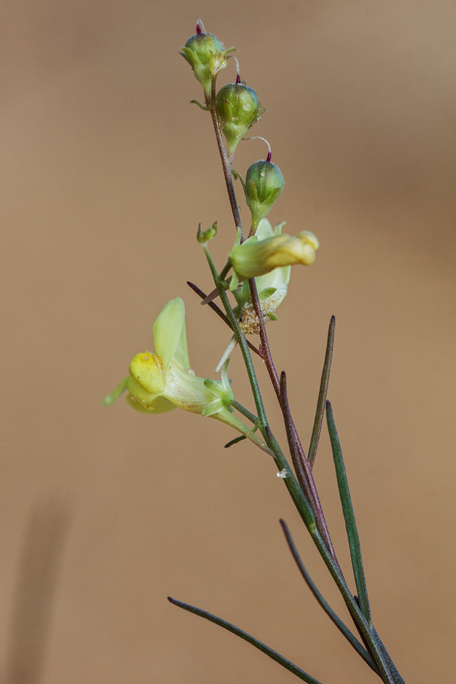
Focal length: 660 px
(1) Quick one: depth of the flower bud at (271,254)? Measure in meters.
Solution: Around 0.059 m.
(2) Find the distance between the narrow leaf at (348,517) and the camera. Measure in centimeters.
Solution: I'd say 7.0 cm.
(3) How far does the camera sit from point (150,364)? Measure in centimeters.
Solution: The camera is 7.0 cm from point (150,364).
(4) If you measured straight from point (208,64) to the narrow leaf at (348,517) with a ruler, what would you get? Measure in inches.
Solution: Roughly 1.9 in.
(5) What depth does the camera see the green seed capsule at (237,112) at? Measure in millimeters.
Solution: The camera is 66 mm from the green seed capsule at (237,112).
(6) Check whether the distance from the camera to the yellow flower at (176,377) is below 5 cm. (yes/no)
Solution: No
